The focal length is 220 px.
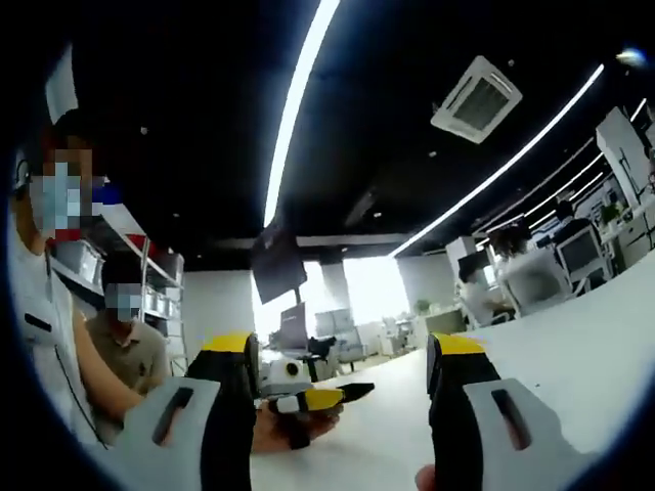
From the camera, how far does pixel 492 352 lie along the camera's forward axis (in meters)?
0.46

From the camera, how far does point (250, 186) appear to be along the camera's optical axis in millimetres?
2727

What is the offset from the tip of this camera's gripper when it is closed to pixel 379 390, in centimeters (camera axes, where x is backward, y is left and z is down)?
(-36.9, -10.2, 37.8)

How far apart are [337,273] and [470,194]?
364.3cm

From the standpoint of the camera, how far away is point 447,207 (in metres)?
4.26

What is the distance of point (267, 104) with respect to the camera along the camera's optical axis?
1.73m

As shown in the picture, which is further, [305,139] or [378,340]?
[378,340]

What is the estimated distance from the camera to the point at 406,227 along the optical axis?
15.976ft

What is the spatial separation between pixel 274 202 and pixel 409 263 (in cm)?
472.5

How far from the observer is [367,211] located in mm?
3964

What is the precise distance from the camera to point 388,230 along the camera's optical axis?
4881mm

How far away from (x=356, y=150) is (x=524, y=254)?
7.147ft

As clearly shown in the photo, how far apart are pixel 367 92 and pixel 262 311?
4.56 meters

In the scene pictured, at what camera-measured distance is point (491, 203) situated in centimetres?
440.2

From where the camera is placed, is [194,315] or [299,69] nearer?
[299,69]

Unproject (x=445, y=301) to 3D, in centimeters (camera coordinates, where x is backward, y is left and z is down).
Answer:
(-582.4, -322.7, 193.3)

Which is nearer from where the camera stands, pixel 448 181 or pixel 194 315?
pixel 448 181

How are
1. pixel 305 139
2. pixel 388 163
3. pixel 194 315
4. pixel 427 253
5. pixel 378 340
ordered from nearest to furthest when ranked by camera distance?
pixel 305 139, pixel 388 163, pixel 194 315, pixel 378 340, pixel 427 253

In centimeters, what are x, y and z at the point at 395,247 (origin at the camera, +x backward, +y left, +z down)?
(-586.4, -155.7, 26.2)

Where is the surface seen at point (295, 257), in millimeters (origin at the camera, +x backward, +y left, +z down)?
(-870, 178, 80)

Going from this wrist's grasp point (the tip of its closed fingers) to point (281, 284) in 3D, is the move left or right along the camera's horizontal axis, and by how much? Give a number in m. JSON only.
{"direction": "left", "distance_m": 0.282}

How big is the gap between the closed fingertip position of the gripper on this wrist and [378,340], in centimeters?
537.9

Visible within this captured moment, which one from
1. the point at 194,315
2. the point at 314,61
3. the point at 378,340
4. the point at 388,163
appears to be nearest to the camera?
the point at 314,61

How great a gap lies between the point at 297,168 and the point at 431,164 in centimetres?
195.6

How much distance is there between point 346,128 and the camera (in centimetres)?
220.0

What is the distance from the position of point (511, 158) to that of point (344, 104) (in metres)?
2.87

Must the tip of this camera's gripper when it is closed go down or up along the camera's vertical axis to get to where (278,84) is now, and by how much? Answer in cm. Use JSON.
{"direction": "up", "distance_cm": 144.5}
